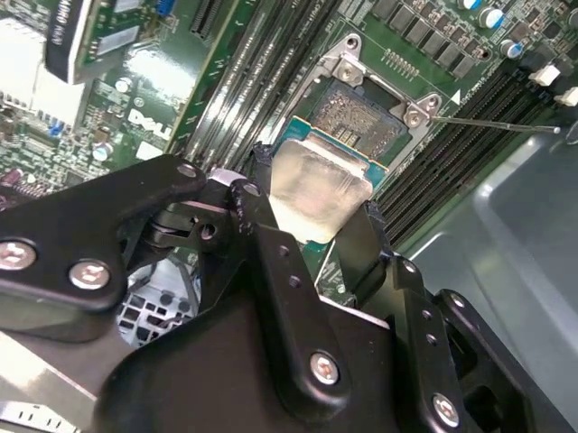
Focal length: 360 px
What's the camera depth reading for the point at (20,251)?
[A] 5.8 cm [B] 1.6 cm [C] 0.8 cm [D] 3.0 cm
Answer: A
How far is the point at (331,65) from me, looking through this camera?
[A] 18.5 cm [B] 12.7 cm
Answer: A
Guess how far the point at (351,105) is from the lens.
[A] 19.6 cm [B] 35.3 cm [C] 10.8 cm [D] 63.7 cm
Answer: A
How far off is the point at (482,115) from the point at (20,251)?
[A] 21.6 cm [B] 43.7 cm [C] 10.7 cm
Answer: A
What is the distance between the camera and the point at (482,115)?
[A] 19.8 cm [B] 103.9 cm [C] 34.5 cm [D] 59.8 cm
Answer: A
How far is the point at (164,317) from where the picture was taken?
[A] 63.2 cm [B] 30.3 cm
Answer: B
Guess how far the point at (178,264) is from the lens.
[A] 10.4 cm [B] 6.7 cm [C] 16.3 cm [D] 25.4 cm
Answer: D
